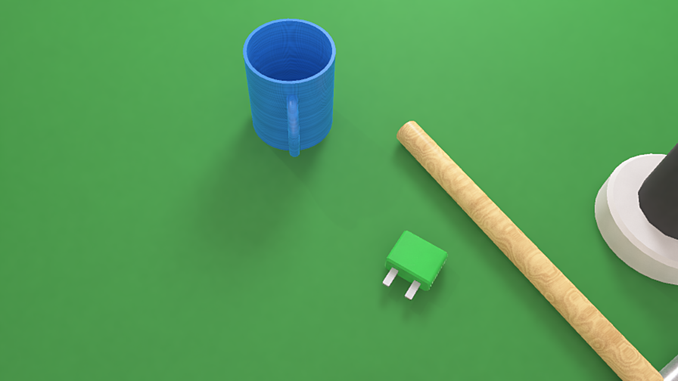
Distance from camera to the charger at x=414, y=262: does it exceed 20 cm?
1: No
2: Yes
2
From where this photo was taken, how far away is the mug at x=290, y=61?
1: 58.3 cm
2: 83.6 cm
1
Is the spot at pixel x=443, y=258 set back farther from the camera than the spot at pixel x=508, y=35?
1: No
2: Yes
1
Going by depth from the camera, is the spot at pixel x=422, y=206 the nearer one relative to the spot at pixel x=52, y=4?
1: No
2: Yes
2
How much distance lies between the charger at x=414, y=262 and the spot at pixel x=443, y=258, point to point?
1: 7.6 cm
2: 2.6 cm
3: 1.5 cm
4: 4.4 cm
2
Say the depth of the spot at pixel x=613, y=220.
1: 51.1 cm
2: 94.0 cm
1
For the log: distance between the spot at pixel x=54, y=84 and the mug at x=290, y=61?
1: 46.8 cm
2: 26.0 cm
2
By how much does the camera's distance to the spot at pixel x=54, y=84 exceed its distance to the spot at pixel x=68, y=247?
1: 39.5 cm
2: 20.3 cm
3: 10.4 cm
3
